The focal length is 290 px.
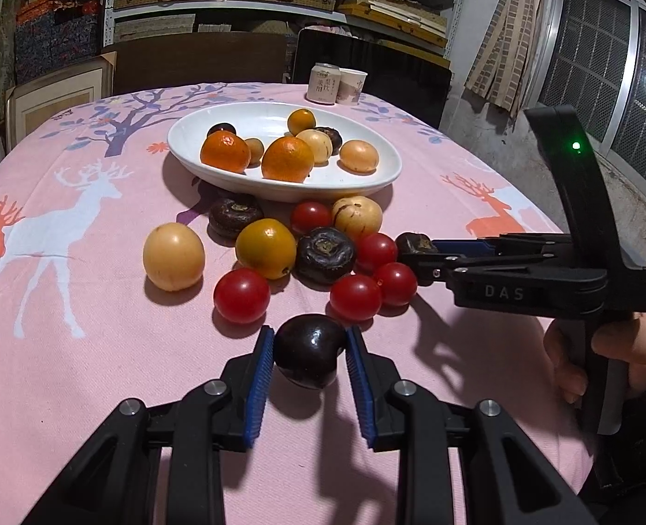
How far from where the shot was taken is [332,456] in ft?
0.365

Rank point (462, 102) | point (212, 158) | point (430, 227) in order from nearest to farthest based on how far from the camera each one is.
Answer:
point (212, 158)
point (430, 227)
point (462, 102)

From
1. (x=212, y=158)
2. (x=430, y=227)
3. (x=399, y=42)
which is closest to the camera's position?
(x=212, y=158)

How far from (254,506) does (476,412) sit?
0.097 m

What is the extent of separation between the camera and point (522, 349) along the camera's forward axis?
17.8 centimetres

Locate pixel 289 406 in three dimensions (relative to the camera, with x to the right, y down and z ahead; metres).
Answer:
(-0.016, 0.070, 0.126)

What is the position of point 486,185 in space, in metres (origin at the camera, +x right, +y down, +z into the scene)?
(0.271, -0.127, 0.403)

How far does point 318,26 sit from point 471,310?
1547 mm

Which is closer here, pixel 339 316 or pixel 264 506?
pixel 264 506

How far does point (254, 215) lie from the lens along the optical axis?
20.0 centimetres

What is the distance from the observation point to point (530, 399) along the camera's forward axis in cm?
14.6

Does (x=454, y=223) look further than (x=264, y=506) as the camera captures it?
Yes

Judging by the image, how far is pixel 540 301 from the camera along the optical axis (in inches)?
3.99

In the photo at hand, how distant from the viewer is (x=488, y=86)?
116.1 cm

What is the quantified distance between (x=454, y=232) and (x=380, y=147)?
0.141 metres

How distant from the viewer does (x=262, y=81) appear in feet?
3.842

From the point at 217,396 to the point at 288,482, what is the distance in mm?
67

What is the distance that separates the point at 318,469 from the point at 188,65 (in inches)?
57.14

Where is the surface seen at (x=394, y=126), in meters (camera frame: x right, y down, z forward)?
(0.146, -0.271, 0.515)

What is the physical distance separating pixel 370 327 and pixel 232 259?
0.102m

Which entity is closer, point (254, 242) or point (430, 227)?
point (254, 242)

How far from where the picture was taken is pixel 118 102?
41.2cm

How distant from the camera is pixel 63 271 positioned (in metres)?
0.138
